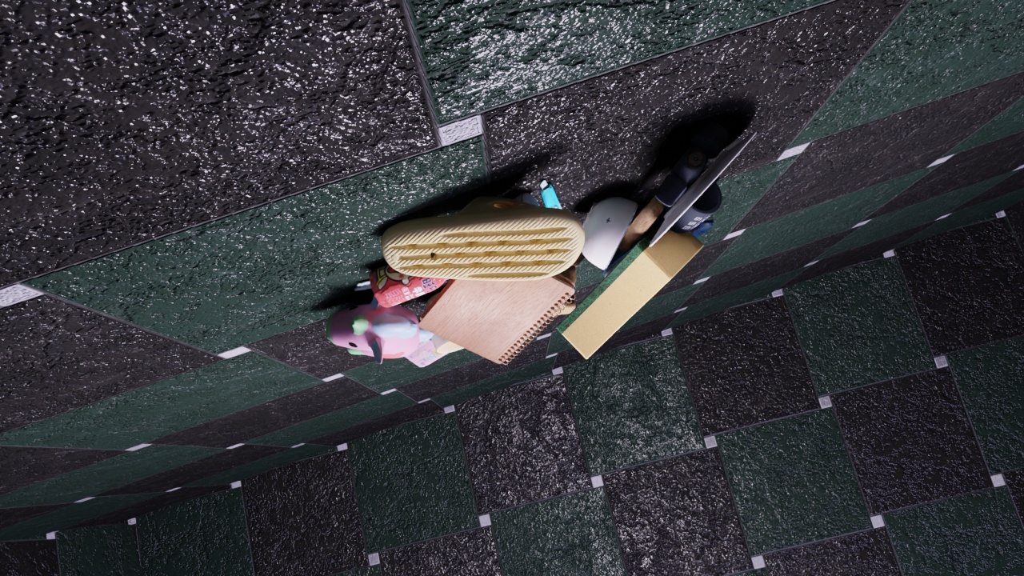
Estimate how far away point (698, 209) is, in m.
1.14
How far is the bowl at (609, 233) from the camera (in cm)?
111.8
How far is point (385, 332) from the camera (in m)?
1.15
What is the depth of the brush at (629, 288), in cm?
126.6
